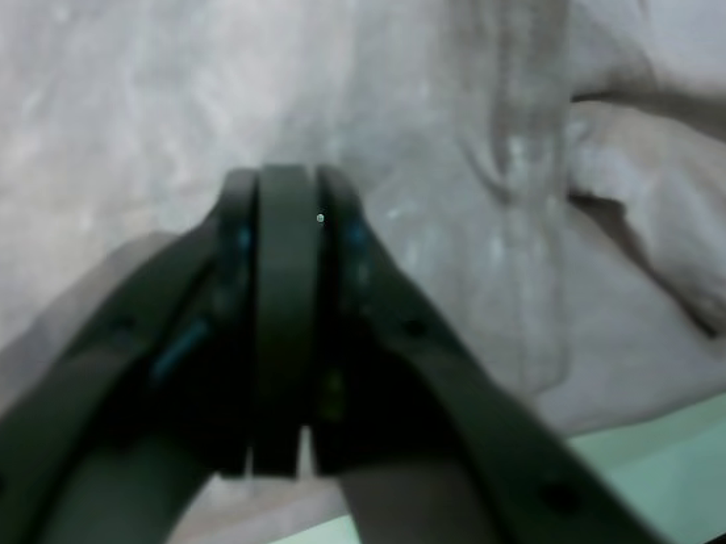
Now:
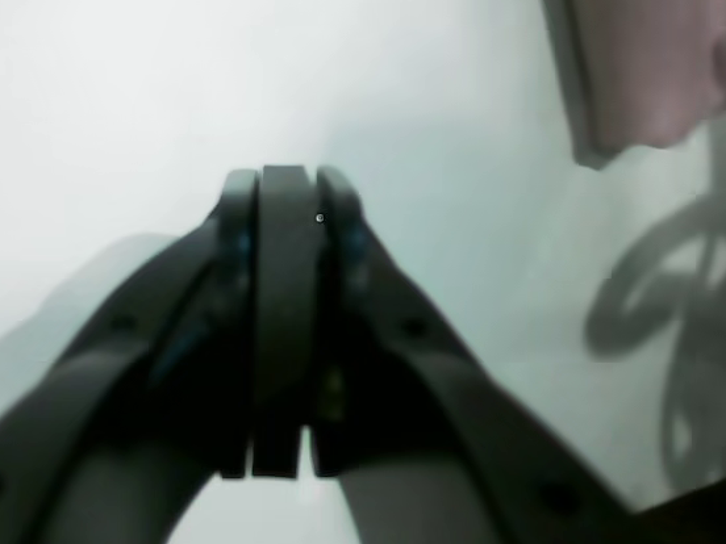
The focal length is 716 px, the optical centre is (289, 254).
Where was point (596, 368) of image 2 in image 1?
hidden
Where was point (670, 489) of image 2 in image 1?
out of view
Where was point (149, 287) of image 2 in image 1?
on the gripper
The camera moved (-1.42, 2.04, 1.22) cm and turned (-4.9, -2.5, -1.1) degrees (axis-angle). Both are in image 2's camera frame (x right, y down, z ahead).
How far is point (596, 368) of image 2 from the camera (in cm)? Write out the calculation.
Same point in image 1: hidden, so can't triangulate
Depth: about 26.1 cm
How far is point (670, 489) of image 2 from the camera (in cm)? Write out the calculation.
Same point in image 1: out of view, so can't triangulate
Depth: about 28.3 cm
